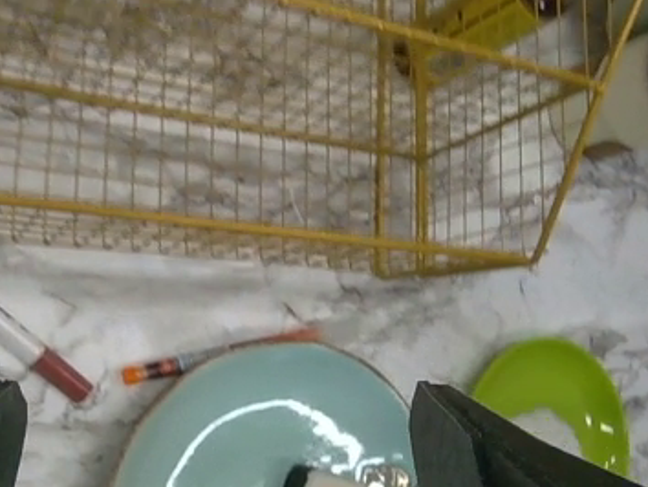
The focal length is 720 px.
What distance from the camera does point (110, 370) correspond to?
1.137 ft

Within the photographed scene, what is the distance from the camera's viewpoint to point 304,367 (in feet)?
1.27

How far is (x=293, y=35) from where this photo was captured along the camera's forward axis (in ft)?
1.42

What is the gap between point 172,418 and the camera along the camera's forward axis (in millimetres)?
349

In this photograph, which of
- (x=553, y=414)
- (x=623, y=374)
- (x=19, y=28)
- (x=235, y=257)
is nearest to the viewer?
(x=19, y=28)

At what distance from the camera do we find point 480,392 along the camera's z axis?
0.45m

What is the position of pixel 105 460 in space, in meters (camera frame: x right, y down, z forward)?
(-0.108, 0.107, 0.339)

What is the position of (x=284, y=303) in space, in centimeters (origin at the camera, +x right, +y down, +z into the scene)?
(-2.3, 3.4, 40.5)

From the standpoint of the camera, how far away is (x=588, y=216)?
0.55m

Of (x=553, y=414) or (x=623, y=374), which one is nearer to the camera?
(x=553, y=414)

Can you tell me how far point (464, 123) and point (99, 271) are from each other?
0.875 ft

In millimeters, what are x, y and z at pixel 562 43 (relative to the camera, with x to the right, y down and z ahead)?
(172, -144, 556)

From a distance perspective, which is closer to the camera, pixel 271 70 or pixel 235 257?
pixel 235 257

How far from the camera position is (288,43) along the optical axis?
0.43 metres

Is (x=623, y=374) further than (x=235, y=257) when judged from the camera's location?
Yes

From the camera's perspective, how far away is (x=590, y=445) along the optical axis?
50.7 cm

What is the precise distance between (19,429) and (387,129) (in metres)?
0.35

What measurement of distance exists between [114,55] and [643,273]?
1.386ft

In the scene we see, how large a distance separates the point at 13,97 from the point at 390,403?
25.8 cm

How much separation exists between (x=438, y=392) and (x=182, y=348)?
0.26m

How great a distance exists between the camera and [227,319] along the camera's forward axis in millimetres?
385

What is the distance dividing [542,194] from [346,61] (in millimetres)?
173

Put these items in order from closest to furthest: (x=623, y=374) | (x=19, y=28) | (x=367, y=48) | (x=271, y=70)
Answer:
1. (x=19, y=28)
2. (x=271, y=70)
3. (x=367, y=48)
4. (x=623, y=374)
